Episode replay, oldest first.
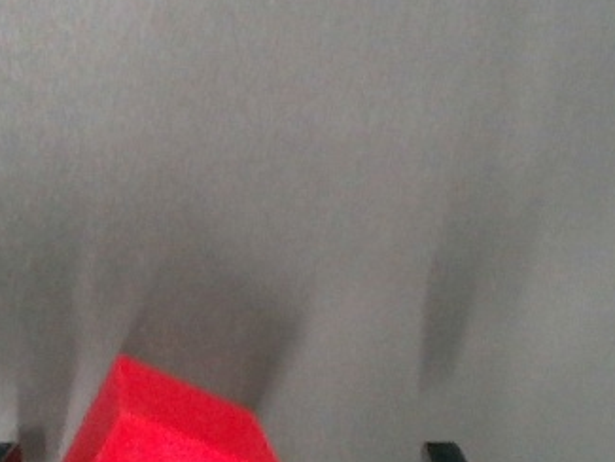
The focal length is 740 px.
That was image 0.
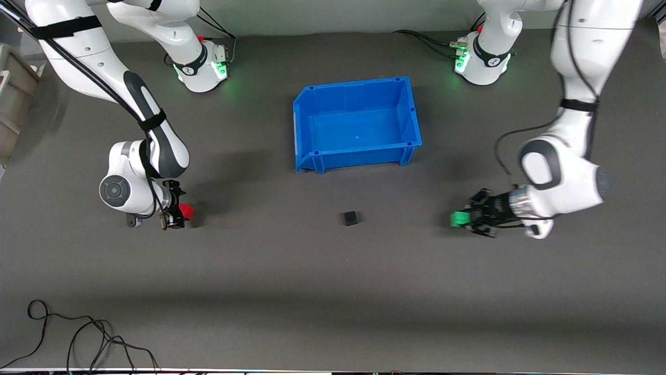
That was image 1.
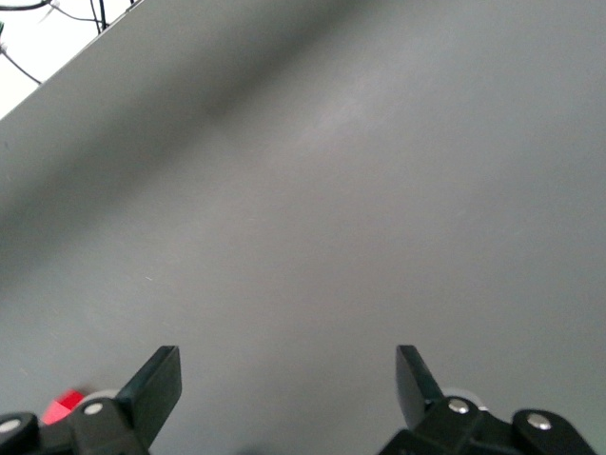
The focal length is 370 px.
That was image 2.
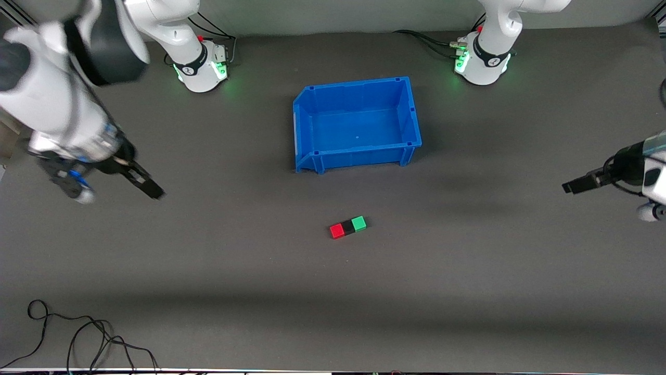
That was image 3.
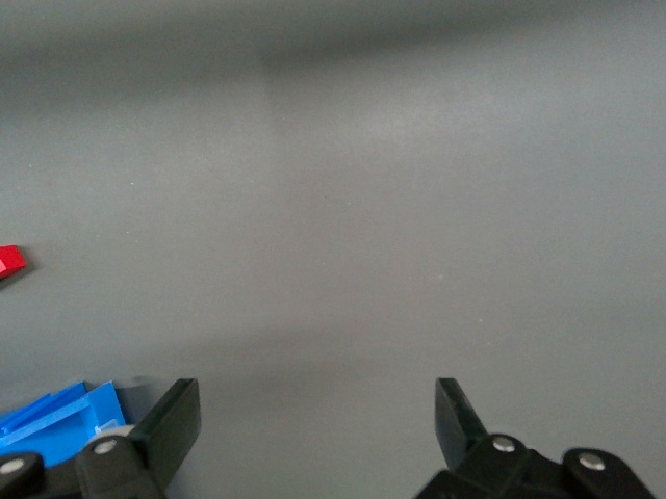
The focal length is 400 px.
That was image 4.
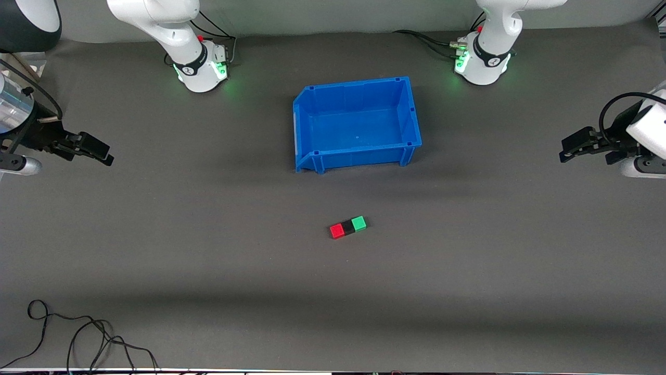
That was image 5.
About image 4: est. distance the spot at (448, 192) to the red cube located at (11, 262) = 625 mm
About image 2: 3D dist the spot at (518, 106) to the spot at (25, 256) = 736 mm
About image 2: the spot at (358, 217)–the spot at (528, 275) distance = 257 mm
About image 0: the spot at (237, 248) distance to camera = 161 mm
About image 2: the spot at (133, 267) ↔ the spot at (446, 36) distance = 549 mm
